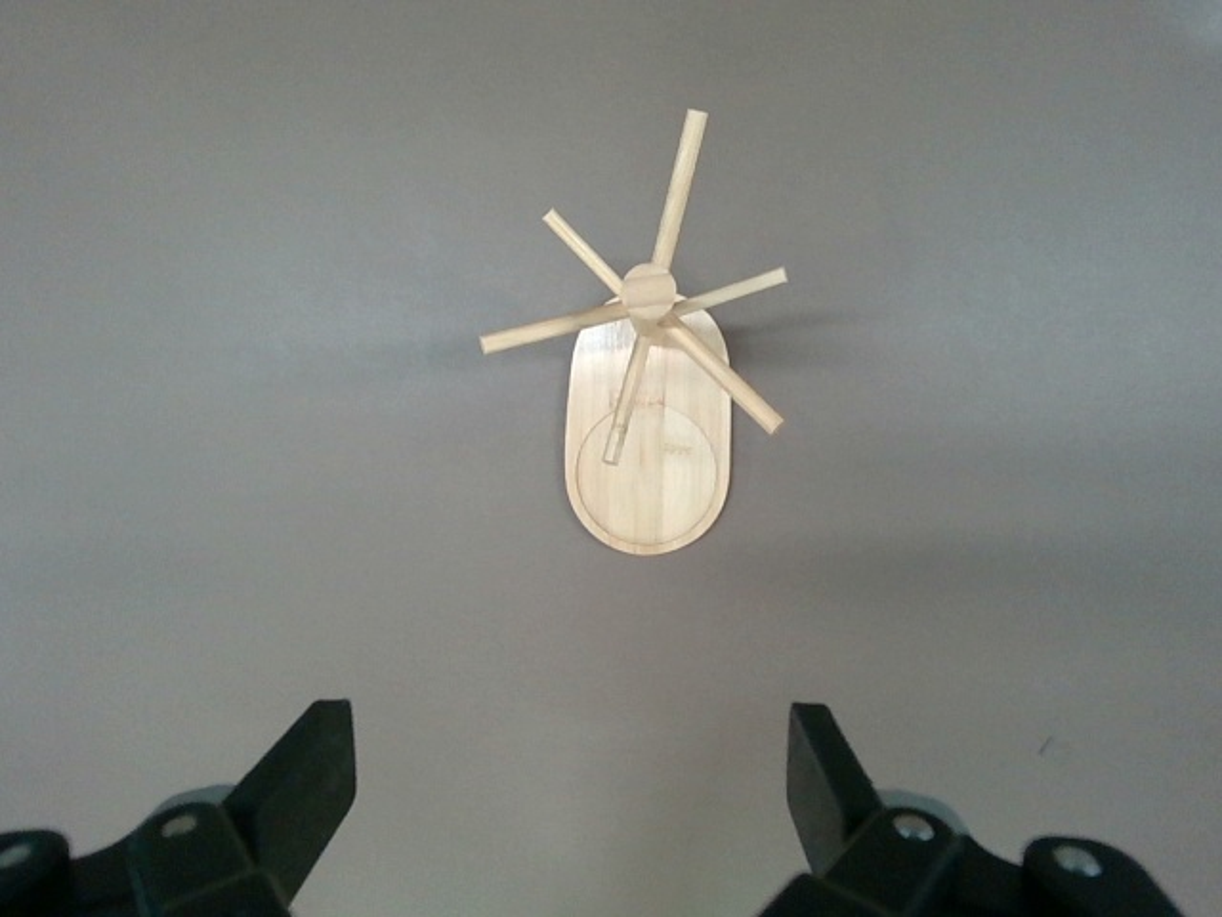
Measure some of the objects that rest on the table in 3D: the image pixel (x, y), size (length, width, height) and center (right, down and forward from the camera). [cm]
- wooden mug tree: [652, 386]; [22.7, 20.4, 28.8]; [3.2, -3.1, 47.4] cm

